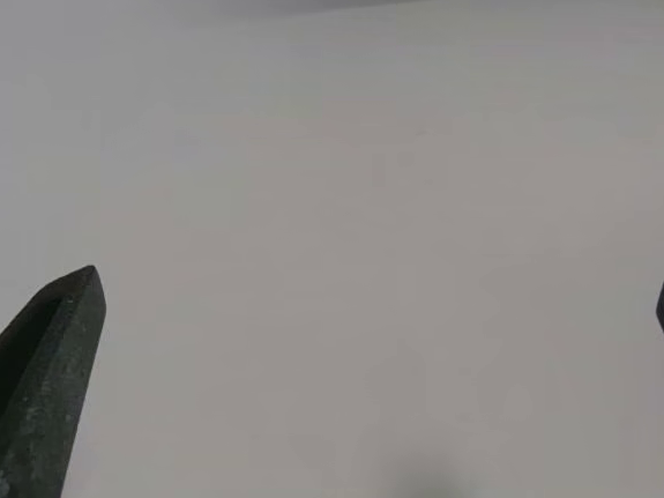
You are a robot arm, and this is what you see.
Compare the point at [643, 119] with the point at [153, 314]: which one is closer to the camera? The point at [153, 314]
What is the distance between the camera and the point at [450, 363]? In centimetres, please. 22.5 centimetres
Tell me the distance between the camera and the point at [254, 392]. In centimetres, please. 22.4 centimetres
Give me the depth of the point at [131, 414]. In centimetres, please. 22.3 centimetres
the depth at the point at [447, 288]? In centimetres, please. 24.8 centimetres
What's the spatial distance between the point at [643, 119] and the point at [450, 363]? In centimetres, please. 14.8 centimetres
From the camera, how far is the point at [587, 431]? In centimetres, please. 20.2 centimetres
